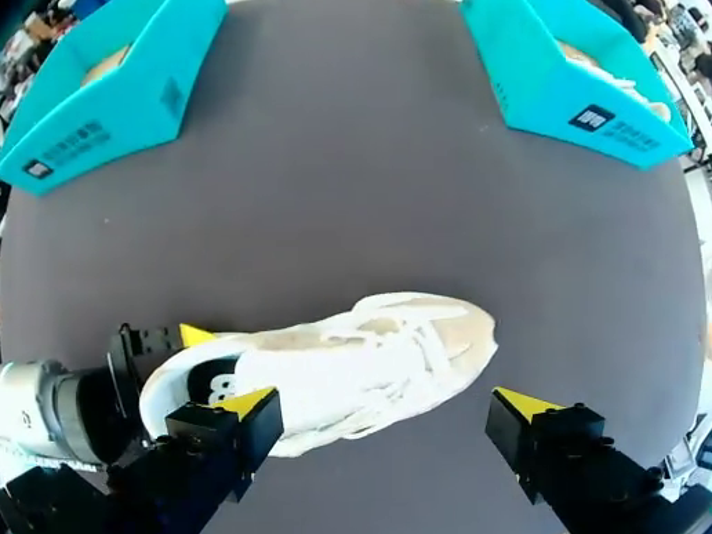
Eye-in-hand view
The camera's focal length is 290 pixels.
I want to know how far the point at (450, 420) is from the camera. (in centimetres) About 25.7 cm from the camera.
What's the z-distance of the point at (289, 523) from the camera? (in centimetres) That's 23.0 cm.
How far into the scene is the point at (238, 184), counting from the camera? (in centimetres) That's 27.9 cm.
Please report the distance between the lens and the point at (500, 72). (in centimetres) 28.9 cm, roughly.
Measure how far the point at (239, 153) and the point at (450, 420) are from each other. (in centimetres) Around 36.0 cm, point to point.
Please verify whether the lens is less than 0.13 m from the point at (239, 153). Nope
